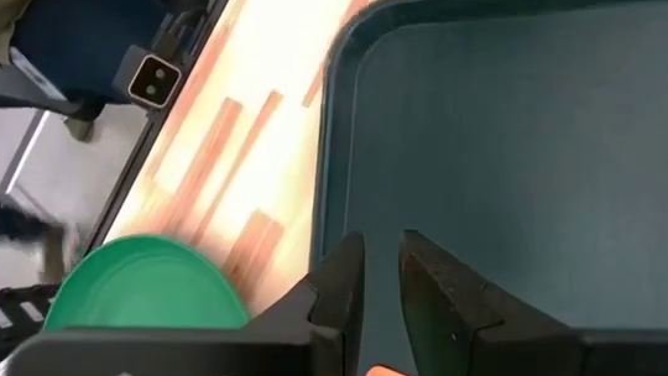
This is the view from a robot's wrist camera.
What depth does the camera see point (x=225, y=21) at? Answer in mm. 406mm
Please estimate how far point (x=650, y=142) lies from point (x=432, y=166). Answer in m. 0.140m
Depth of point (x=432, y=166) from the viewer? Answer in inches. 12.1in
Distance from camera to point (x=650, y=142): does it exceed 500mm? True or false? false
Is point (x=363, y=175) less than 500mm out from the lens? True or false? true
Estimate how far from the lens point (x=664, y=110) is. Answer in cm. 25.2cm
